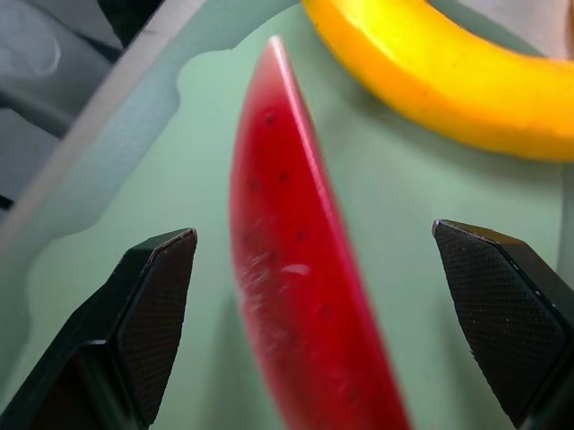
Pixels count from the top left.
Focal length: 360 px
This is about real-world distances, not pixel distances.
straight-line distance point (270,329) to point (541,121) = 124 mm
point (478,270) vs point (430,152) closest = Point (478,270)
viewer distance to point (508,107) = 128 mm
